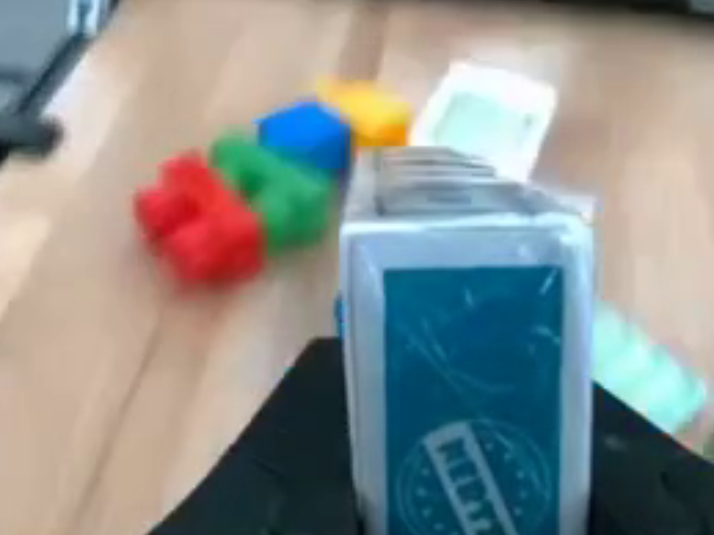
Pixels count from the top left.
| the spot at (119, 257) camera depth | 16.3 inches |
| range to the spot at (329, 108) | 18.9 inches |
| the spot at (12, 249) z-depth | 16.3 inches |
| closest between the spot at (263, 12) and the spot at (238, 296) | The spot at (238, 296) |
| sensor-to-spot at (81, 53) distance | 21.5 inches |
| the spot at (519, 53) depth (from camera) | 23.0 inches |
| Euclidean the spot at (12, 249)–the spot at (81, 53) | 7.2 inches |
